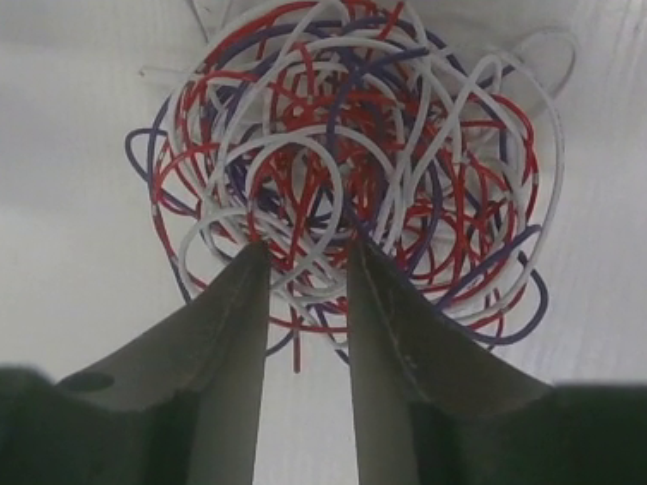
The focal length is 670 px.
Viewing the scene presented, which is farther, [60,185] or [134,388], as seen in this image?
[60,185]

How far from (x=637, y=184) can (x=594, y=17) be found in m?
0.048

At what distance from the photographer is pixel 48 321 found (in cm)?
28.0

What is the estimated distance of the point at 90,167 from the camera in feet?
0.775

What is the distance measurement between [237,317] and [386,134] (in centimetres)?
7.3

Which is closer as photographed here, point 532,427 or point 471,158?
point 532,427

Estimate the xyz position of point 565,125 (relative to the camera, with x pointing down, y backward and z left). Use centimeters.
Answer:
(-3.2, -18.4, -6.7)

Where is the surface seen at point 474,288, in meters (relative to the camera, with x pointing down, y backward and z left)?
(0.012, -0.184, -0.041)

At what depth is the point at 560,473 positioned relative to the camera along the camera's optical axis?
3.6 cm

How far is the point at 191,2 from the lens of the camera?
19.7cm

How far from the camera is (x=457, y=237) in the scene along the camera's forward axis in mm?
170

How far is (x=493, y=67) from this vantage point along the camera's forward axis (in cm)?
18.1

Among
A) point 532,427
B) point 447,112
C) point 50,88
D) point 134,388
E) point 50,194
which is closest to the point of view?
point 532,427

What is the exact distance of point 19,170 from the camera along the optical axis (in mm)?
246

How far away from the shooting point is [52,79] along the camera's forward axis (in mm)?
223

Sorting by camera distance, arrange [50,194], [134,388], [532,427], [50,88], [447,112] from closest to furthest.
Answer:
[532,427] → [134,388] → [447,112] → [50,88] → [50,194]

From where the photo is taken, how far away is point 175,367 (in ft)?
0.267

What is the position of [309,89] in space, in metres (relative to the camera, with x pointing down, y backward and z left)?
(-0.035, -0.151, 0.003)

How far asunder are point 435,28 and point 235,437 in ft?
0.417

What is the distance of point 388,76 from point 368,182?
0.026 meters

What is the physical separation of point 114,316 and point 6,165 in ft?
0.234

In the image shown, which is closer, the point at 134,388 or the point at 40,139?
the point at 134,388
